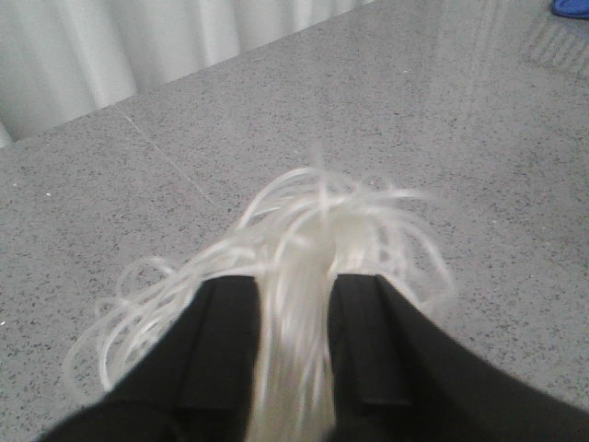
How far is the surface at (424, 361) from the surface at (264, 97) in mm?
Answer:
Approx. 424 millimetres.
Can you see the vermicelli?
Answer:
Yep.
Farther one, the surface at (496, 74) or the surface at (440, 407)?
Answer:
The surface at (496, 74).
